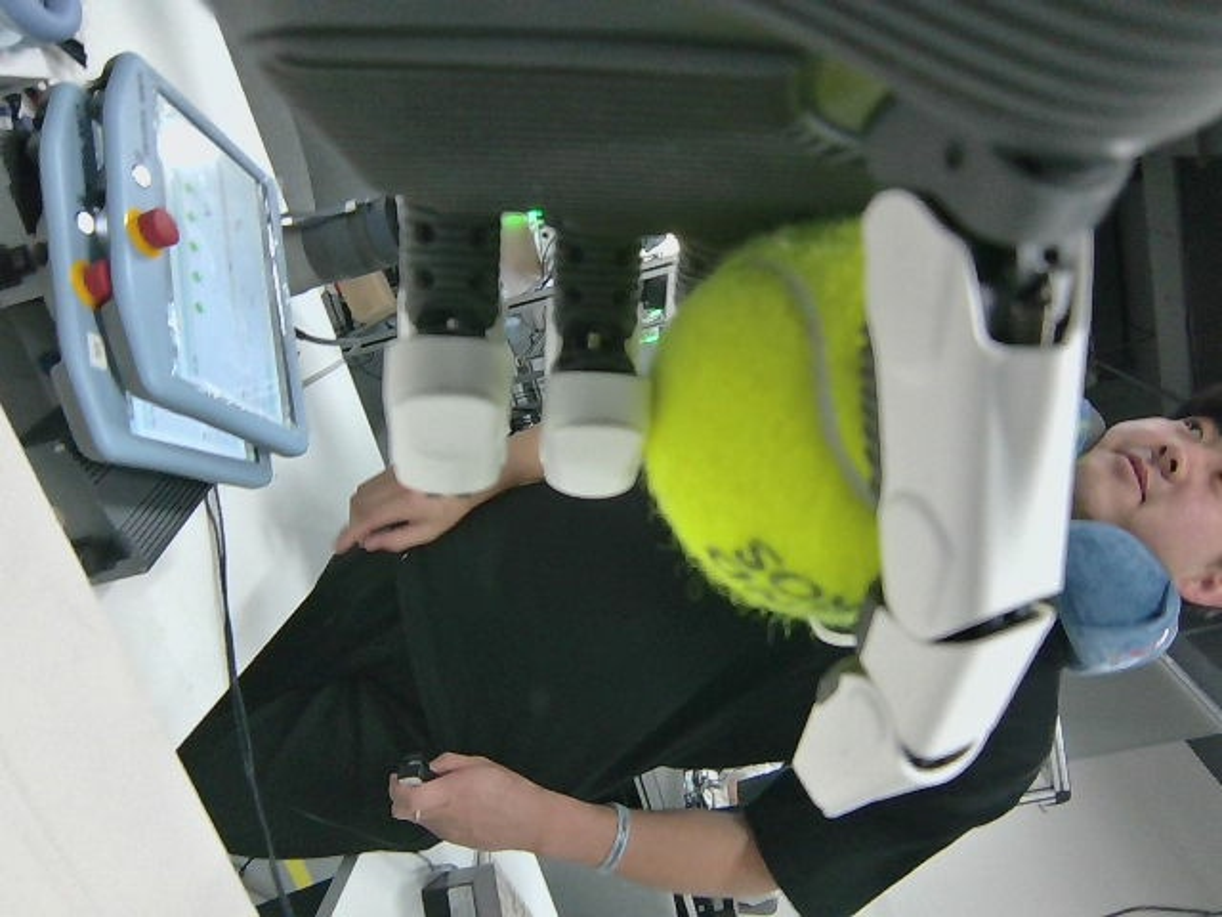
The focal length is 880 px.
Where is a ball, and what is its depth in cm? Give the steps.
Location: (760, 444)
Endpoints: (756, 239), (764, 610)
Size in the image = sqrt((764 - 756)**2 + (610 - 239)**2) = 371 px
Real size ~ 5.0 cm
Depth = focal length * real size / size in the image = 880 * 5.0 / 371 = 11.9 cm
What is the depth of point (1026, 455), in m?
0.08
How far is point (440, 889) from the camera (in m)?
1.02
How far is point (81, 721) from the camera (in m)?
0.53
